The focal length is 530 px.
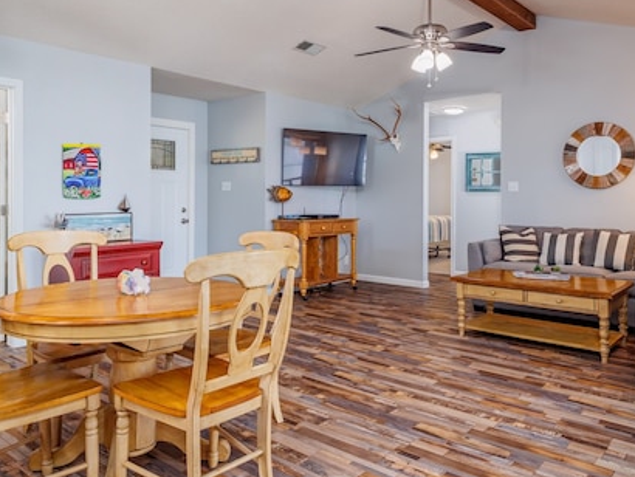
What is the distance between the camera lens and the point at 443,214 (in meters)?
10.1

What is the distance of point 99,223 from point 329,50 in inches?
114

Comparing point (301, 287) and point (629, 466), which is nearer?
point (629, 466)

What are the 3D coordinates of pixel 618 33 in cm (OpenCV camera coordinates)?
(307, -209, 512)

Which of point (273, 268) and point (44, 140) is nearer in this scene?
point (273, 268)

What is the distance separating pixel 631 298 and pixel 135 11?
4.71 meters

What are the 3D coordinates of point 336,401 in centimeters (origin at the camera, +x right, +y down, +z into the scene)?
(12, 94, 313)

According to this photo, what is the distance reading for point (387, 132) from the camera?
703 centimetres

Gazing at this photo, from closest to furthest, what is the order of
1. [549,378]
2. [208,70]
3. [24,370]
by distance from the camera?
1. [24,370]
2. [549,378]
3. [208,70]

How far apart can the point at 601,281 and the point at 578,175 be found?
5.82 feet

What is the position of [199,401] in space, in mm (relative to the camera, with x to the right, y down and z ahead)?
(-400, 552, 1874)

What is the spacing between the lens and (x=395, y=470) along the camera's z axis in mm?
2374

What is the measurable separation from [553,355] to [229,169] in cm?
434

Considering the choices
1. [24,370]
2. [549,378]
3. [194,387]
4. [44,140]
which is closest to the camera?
[194,387]

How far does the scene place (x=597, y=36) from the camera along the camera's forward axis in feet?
17.2

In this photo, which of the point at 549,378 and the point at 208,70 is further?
the point at 208,70

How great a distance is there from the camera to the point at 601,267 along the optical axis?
4957mm

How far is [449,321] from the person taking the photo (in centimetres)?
500

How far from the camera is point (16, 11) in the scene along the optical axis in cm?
391

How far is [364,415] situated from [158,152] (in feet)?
15.3

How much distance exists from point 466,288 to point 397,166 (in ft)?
9.78

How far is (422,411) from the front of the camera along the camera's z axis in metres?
2.98

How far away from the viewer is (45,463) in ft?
7.84
